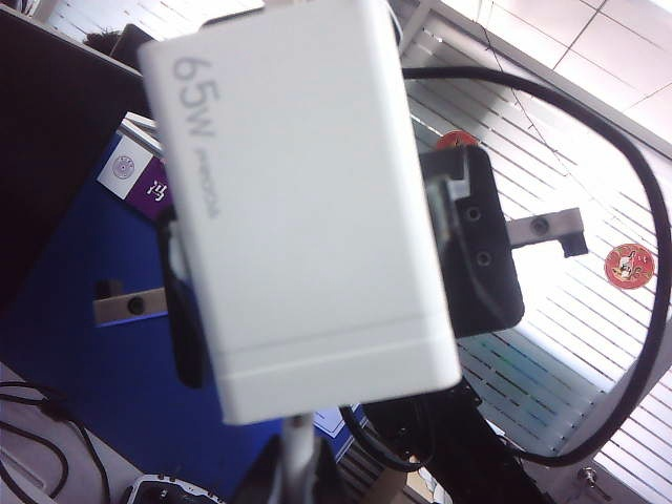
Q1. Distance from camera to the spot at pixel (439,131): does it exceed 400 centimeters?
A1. no

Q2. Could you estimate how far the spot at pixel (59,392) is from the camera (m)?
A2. ~0.796 meters

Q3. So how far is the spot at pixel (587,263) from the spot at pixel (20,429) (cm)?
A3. ~175.6 centimeters

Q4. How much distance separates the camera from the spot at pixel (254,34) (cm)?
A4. ~7.5 centimeters

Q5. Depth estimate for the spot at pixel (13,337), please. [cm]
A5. ~81.2 centimeters

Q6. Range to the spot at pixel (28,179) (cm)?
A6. ~46.2 centimeters

